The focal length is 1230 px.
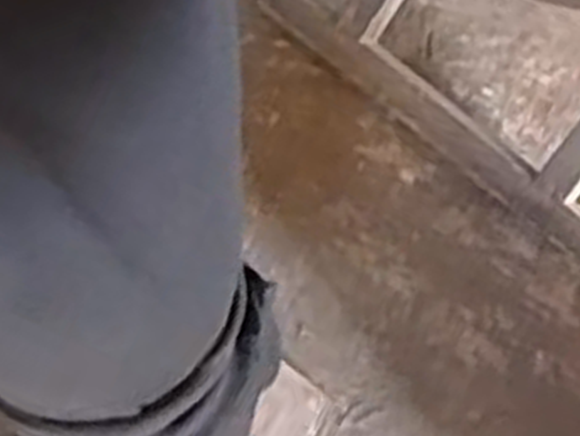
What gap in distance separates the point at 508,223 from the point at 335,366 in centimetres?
15.4

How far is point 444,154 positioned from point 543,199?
7.7cm

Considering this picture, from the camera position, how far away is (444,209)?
81.7cm

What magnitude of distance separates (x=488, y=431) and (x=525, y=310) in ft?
0.297

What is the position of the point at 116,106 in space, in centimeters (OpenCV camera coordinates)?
(-4.6, -3.0, 32.9)

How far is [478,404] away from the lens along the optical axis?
744 millimetres

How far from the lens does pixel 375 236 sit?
0.805 metres

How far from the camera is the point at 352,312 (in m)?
0.775

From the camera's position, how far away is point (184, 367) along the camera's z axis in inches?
17.22

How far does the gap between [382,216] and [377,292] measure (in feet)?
0.185

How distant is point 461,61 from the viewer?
34.82 inches

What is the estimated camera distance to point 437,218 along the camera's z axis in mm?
815

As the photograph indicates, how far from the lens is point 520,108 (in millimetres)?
869

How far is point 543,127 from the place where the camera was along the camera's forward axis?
33.94 inches

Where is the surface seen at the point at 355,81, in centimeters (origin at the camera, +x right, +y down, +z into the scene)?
(4.4, -9.2, 84.5)

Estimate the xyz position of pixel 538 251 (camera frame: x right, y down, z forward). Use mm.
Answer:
(161, 22, 806)
